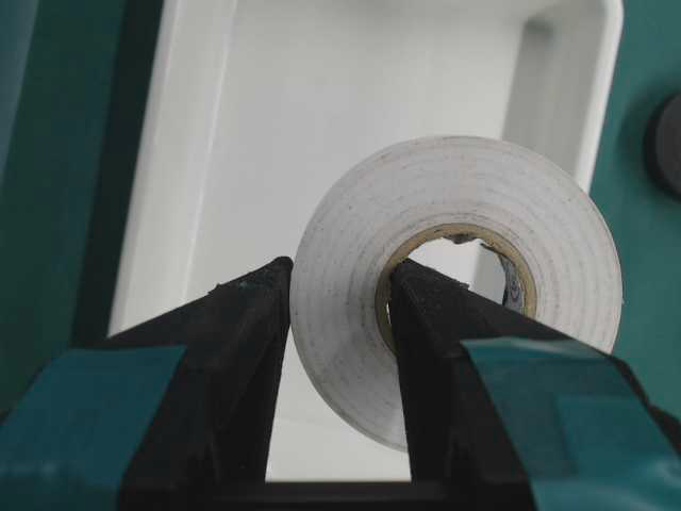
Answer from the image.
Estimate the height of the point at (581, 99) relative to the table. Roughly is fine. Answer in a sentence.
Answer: It's 0.03 meters up.
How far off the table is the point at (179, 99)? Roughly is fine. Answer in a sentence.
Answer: Its height is 0.03 meters.
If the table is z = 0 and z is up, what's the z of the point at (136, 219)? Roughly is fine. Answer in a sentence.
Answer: Its height is 0.04 meters.
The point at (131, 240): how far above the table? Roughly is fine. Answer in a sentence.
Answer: Its height is 0.04 meters.
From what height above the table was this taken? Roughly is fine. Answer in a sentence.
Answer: The camera is at 0.38 meters.
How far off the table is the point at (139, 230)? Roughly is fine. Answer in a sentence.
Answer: Its height is 0.04 meters.
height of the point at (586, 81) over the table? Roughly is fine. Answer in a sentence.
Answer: Its height is 0.03 meters.
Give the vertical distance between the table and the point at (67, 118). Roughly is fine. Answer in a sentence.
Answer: Its height is 0.00 meters.
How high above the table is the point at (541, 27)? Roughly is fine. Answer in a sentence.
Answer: Its height is 0.00 meters.
